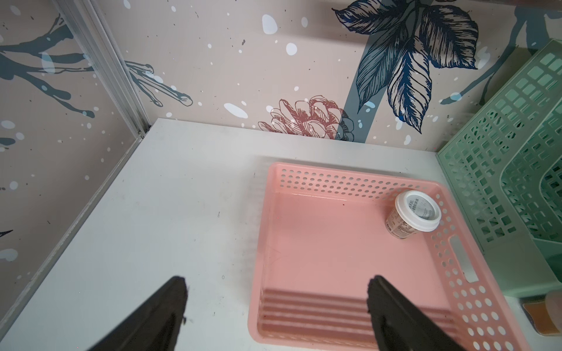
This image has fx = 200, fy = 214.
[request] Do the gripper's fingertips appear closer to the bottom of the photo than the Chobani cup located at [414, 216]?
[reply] Yes
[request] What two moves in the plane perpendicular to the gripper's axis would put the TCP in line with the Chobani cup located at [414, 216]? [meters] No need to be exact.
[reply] Right by 0.23 meters, down by 0.13 meters
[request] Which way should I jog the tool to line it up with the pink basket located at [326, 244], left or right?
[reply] Right
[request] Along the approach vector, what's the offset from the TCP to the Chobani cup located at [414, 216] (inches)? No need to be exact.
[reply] 8 inches
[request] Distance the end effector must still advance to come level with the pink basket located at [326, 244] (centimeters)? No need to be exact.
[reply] 21 centimeters
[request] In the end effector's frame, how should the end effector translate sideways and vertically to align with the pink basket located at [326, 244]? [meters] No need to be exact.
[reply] Right by 0.09 meters, down by 0.20 meters
